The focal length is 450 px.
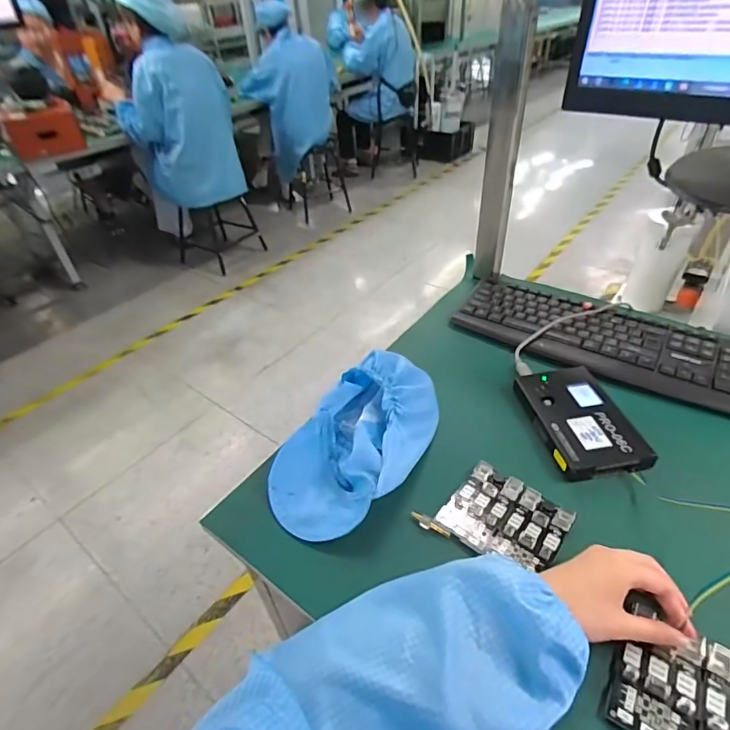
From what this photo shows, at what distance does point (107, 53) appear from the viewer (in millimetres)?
1843

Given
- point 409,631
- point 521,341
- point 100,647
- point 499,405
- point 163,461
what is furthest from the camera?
point 163,461

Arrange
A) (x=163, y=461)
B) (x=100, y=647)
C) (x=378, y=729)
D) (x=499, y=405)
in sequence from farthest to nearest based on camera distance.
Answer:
(x=163, y=461) > (x=100, y=647) > (x=499, y=405) > (x=378, y=729)

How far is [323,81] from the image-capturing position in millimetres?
2330

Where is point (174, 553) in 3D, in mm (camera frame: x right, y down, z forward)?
(-532, 527, 1256)

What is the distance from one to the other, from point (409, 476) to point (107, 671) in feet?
3.353

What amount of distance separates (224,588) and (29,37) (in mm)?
2346

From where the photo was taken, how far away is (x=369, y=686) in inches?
12.50

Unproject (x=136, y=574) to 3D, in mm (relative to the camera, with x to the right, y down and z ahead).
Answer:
(-617, 565, 1215)

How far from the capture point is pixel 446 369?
2.137 feet

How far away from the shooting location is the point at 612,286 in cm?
206.9

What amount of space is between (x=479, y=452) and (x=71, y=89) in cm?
254.8

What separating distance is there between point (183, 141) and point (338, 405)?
1903 mm

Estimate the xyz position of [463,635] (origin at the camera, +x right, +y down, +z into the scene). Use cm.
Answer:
(7.5, 20.5, 34.2)

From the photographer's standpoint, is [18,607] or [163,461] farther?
[163,461]

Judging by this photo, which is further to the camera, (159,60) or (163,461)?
(159,60)

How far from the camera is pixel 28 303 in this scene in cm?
227.9

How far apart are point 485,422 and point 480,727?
0.320m

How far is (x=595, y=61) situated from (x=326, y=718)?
0.685m

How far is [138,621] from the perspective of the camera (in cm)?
111.4

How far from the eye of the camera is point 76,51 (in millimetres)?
2018

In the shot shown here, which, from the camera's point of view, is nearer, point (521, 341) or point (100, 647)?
point (521, 341)

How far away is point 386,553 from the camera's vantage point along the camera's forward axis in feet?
1.485
